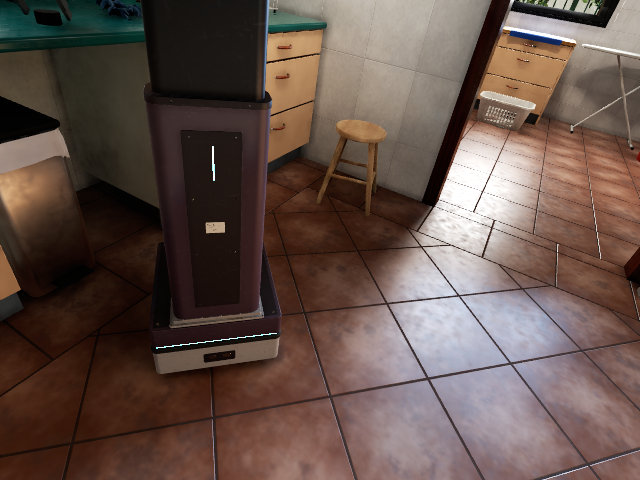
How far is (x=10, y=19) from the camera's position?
44.06 inches

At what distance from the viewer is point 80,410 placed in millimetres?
1099

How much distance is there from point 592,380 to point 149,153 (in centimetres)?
202.7

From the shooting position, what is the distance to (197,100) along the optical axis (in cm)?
74.1

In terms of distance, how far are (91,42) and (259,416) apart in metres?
1.250

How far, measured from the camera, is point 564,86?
460.8 cm

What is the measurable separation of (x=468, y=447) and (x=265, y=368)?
27.56 inches

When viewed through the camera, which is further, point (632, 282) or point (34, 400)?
point (632, 282)

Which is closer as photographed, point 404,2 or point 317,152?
point 404,2

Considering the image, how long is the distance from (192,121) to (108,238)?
122.8 cm

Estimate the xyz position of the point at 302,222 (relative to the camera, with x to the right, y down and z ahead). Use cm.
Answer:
(-9.7, -9.7, 206.5)

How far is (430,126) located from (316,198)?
801mm

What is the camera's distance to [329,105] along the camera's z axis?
246.7cm

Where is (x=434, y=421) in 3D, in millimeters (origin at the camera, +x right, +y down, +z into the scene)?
(377, 598, 1227)

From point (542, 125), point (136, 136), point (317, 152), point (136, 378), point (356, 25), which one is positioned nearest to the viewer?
point (136, 378)

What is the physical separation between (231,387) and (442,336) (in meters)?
0.857

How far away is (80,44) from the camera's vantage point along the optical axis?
3.604 ft

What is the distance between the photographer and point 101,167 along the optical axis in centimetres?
183.8

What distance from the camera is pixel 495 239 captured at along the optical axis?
220.7 cm

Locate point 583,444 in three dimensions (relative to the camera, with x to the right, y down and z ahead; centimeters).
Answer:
(87.4, 67.8, 123.5)

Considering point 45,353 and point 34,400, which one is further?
point 45,353

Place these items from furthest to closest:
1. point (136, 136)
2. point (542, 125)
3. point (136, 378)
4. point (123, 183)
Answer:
1. point (542, 125)
2. point (123, 183)
3. point (136, 136)
4. point (136, 378)

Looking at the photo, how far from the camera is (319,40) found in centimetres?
226.1
